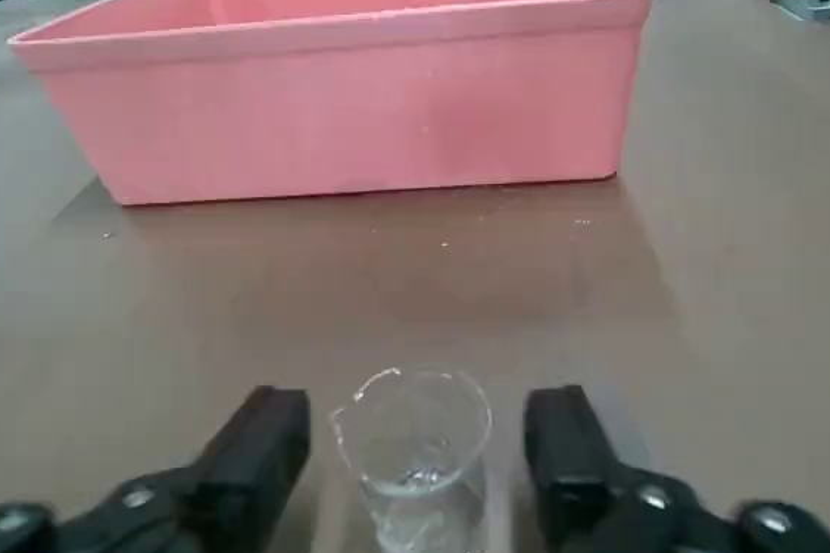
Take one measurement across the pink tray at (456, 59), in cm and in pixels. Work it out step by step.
Physical span ≈ 29.9 cm
Edge pixels: (42, 83), (637, 49)
Span in pixels = √((637 − 42)² + (83 − 49)²) = 596 px
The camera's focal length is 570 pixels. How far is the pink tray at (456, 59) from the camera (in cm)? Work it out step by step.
Depth = focal length × physical span / span in pixels = 570 × 29.9 / 596 = 28.6 cm
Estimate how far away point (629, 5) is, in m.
0.257
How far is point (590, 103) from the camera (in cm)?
29.0
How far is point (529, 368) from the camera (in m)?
0.214
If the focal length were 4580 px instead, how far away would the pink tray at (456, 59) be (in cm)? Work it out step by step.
Depth = focal length × physical span / span in pixels = 4580 × 29.9 / 596 = 229.8 cm
